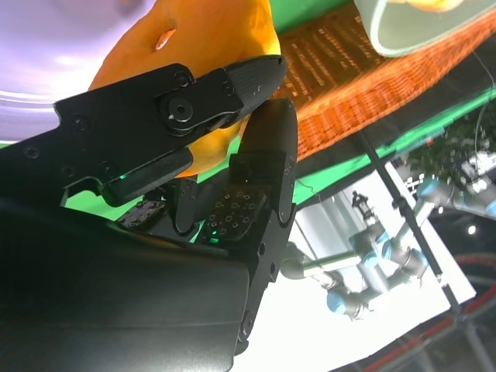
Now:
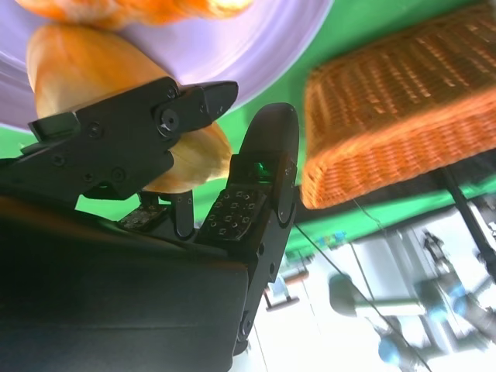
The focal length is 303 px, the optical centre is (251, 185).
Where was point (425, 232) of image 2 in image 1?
[353, 192]
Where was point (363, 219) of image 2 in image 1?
[298, 188]
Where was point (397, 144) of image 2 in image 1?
[316, 117]
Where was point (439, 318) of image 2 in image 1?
[372, 264]
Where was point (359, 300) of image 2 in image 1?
[306, 262]
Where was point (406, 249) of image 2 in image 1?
[339, 210]
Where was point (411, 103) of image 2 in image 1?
[319, 85]
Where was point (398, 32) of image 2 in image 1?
[303, 24]
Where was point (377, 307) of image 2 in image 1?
[322, 265]
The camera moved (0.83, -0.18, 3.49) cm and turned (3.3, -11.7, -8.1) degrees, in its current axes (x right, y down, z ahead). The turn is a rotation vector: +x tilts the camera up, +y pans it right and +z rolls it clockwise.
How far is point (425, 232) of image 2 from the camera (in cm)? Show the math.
In image 1: (353, 192)
Lens distortion: small
Without the rotation = (353, 192) rotated by (-3.3, 11.7, 8.1) degrees = (425, 232)
Disparity in x = 425 - 425 = 0 px, too small to triangulate
Estimated depth: about 135.2 cm
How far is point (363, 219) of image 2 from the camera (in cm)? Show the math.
In image 1: (298, 188)
Lens distortion: small
Without the rotation = (298, 188) rotated by (-3.3, 11.7, 8.1) degrees = (362, 218)
Disparity in x = 362 - 363 = -1 px, too small to triangulate
Estimated depth: about 83.6 cm
